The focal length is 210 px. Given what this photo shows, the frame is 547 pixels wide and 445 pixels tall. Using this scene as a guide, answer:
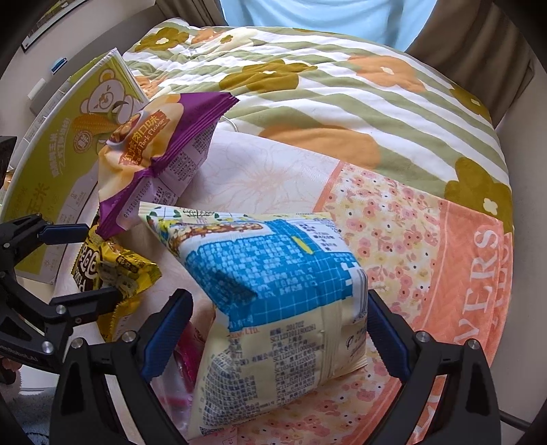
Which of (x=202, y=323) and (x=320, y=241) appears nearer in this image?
(x=320, y=241)

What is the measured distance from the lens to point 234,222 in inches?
3.23

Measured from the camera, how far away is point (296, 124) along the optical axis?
0.400 m

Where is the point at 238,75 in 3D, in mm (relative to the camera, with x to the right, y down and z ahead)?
(-112, -492, 511)

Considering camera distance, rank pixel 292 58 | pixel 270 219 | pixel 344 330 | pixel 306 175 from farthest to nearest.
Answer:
1. pixel 292 58
2. pixel 306 175
3. pixel 270 219
4. pixel 344 330

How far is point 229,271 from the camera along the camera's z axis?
6.2 cm

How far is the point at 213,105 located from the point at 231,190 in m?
0.069

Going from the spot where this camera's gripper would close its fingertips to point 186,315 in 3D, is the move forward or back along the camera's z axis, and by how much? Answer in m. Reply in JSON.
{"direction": "back", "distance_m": 0.036}

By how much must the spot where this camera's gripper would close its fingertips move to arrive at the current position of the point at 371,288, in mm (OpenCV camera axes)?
(64, 0, -3)

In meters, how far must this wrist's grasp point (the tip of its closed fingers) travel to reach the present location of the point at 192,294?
0.060

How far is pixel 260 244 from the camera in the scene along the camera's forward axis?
0.072 metres

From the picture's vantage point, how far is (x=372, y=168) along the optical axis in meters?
0.357

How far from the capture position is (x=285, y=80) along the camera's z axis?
46.8 centimetres

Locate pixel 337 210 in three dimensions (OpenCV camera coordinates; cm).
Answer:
(4.7, -1.7, 14.8)

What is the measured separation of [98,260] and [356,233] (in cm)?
17.3

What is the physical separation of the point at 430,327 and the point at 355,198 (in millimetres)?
115

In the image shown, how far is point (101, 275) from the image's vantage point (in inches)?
3.76

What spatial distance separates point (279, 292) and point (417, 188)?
0.401 meters

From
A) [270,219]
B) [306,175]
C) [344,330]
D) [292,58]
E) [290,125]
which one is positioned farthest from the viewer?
[292,58]

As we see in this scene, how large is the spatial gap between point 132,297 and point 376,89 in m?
0.671

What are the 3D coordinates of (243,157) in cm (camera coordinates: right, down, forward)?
(-2.7, -6.8, 17.6)

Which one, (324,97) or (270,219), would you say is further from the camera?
(324,97)

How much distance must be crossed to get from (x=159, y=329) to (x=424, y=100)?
0.745 m

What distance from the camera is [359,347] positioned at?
0.085 m

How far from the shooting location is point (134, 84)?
17.1 centimetres

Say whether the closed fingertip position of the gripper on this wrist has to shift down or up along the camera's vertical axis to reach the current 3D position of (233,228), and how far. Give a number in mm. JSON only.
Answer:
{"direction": "up", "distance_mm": 39}

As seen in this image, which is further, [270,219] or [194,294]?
[194,294]
